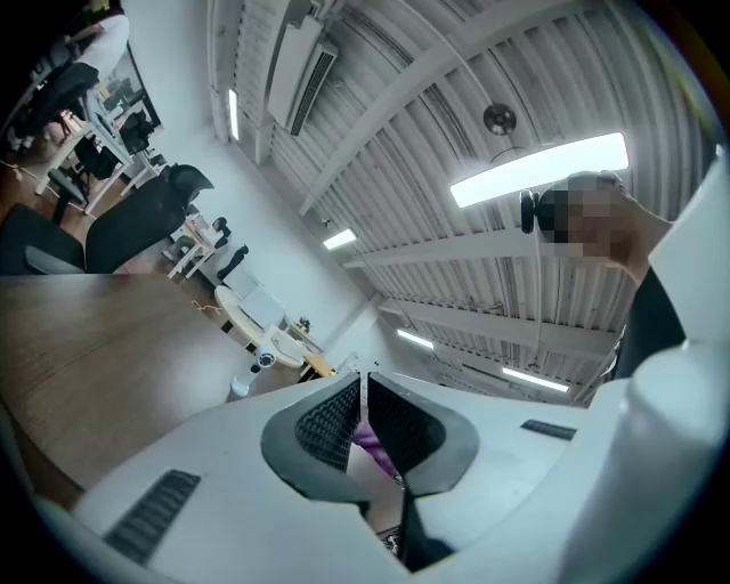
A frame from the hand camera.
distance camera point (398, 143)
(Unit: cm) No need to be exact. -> ~149 cm
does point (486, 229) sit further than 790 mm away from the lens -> Yes
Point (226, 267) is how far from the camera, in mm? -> ~2842 mm
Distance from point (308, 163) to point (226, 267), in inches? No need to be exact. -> ~98 in
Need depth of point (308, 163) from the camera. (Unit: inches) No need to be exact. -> ~102 in
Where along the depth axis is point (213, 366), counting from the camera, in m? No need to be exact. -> ~0.43 m
